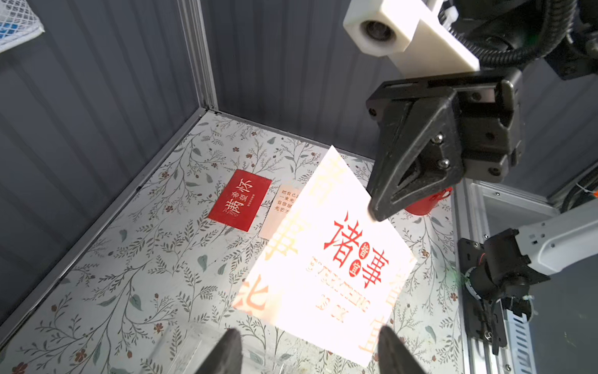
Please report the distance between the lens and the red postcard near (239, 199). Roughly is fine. 0.59 m
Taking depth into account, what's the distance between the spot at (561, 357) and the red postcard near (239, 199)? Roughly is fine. 0.69 m
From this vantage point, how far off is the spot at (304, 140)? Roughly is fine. 0.74 m
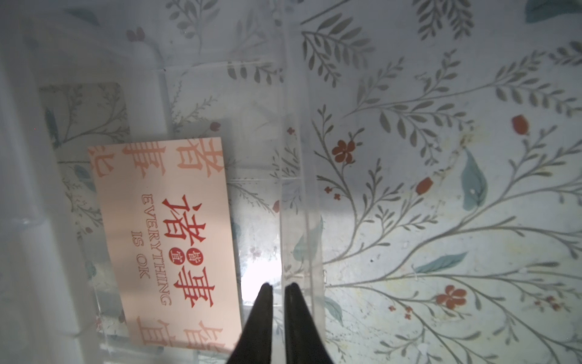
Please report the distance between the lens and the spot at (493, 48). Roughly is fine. 0.10 m
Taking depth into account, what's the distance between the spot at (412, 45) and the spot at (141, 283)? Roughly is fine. 0.23 m
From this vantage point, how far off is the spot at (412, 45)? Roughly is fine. 0.10 m
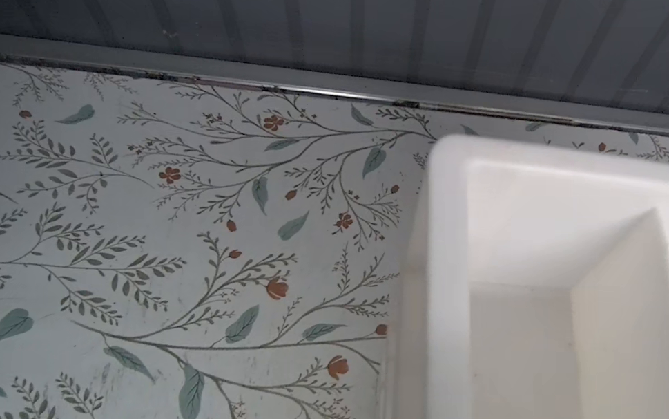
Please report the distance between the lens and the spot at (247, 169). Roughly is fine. 0.42 m
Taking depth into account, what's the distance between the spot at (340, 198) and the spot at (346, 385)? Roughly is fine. 0.15 m
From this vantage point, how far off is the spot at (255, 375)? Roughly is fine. 0.34 m
